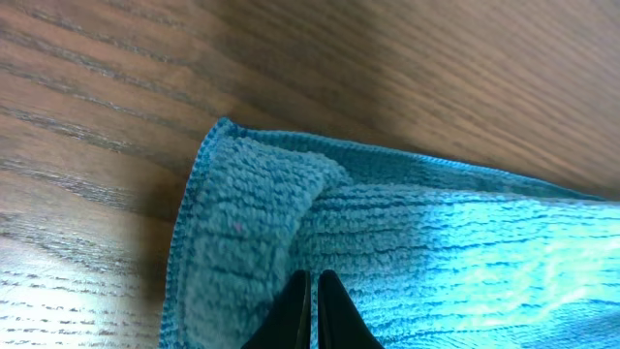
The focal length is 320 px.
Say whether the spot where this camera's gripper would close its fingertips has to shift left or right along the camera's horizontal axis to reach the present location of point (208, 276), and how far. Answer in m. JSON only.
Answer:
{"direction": "left", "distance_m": 0.030}

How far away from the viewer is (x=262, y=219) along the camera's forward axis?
99 mm

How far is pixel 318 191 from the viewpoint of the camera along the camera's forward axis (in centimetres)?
10.7

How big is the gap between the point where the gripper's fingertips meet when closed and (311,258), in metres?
0.01

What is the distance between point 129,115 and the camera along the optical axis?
0.10 meters

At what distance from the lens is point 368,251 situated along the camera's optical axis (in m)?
0.12

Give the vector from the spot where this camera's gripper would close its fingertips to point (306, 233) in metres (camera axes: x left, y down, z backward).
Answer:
(0.001, -0.014, -0.013)

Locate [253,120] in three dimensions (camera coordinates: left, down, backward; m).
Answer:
(0.022, -0.020, -0.114)

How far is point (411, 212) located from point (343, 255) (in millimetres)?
31

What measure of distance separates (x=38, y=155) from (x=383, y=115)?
12.1cm

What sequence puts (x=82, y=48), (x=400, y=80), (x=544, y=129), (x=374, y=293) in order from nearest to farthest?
(x=82, y=48), (x=374, y=293), (x=400, y=80), (x=544, y=129)

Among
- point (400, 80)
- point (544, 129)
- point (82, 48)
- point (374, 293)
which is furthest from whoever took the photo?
point (544, 129)

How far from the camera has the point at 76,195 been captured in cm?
9.3

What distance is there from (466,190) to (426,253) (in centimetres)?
4.5

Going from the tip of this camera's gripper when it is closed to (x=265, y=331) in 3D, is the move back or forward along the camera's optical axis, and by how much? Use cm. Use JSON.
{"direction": "back", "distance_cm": 3.5}

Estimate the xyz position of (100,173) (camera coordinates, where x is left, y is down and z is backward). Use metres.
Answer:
(0.065, -0.001, -0.096)

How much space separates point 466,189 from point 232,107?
11.3cm

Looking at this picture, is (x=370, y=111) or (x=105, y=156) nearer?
(x=105, y=156)

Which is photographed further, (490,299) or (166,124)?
(490,299)

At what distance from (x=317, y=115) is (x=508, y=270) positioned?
0.11 m

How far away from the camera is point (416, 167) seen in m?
0.14

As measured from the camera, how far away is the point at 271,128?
117 mm

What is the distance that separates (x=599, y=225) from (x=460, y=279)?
0.09 metres

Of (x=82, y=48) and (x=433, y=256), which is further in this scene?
(x=433, y=256)

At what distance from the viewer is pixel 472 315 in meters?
0.14

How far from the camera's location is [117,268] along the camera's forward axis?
98 mm

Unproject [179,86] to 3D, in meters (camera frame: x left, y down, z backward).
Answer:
(0.044, -0.029, -0.104)
